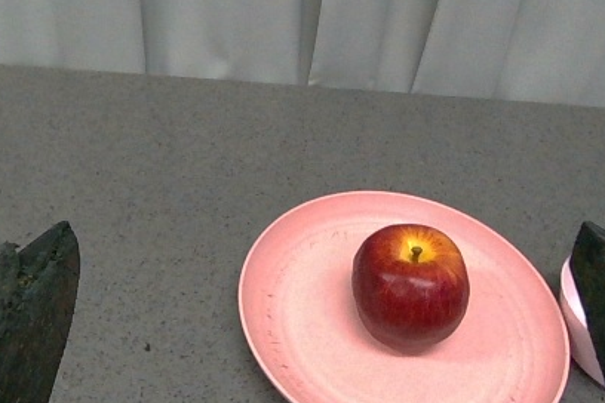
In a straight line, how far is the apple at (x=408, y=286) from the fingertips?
289 millimeters

